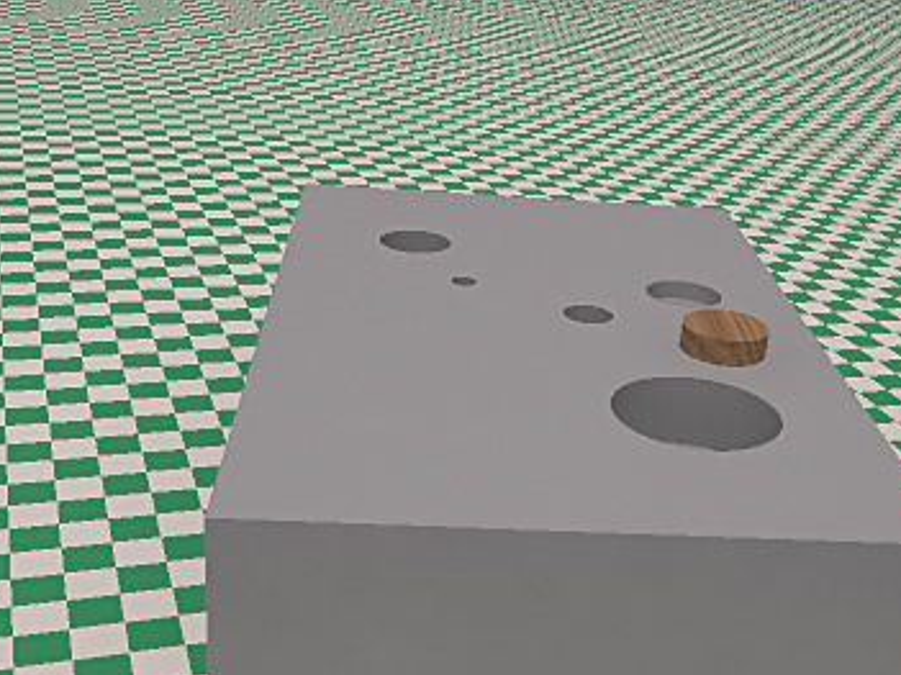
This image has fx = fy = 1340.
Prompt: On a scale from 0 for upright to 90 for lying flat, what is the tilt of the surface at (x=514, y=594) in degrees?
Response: 0

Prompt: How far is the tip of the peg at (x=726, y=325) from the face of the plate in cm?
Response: 0.6

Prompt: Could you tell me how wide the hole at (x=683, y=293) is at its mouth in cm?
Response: 2.1

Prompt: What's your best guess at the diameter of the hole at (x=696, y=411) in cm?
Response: 3.8

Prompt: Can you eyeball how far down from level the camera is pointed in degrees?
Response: 22

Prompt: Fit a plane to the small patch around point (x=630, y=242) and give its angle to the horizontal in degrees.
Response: 0

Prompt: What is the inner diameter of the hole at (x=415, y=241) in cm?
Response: 2.1

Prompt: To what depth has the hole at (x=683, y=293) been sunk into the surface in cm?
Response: 0.5

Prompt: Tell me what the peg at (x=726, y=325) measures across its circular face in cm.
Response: 2.1

